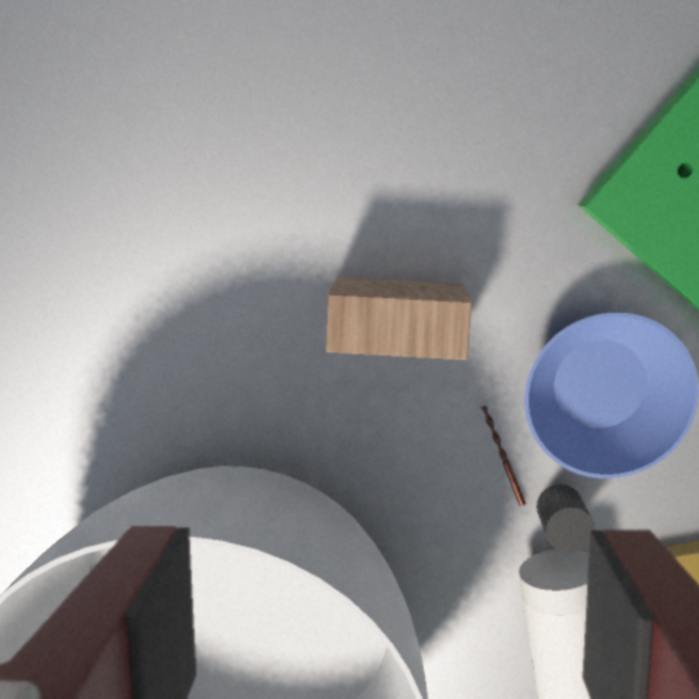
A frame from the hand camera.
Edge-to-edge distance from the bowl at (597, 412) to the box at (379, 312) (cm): 4
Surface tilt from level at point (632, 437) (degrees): 50
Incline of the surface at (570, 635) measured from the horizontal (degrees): 5
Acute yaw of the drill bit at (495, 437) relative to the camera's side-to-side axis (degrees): 67
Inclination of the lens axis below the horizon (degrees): 76
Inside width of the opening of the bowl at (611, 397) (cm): 9
